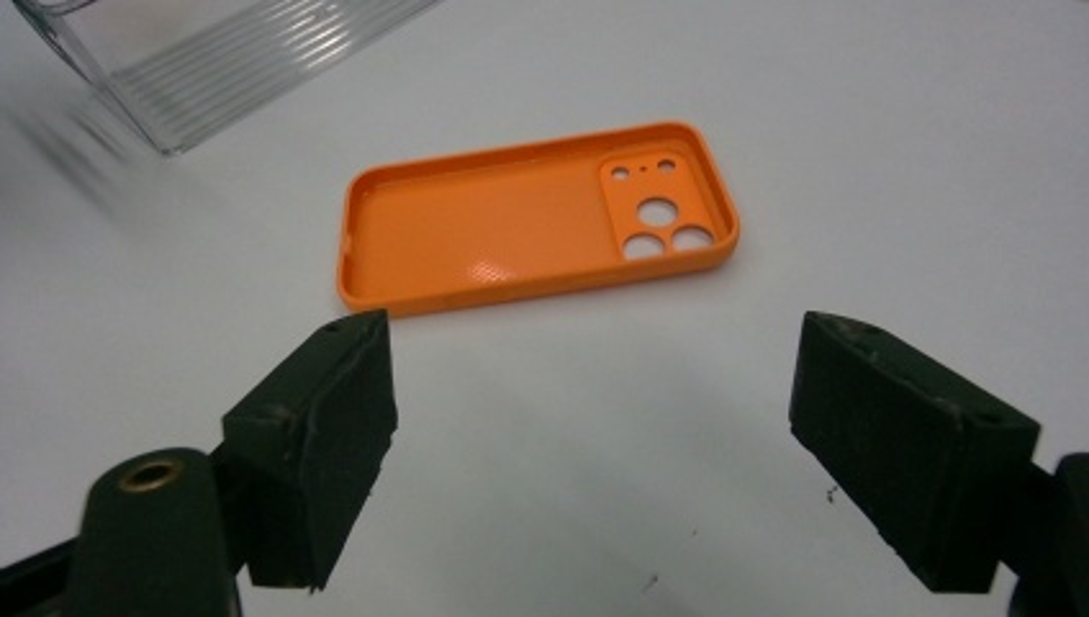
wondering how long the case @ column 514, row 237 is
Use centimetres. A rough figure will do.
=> 16
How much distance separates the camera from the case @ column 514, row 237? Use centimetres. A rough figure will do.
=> 23
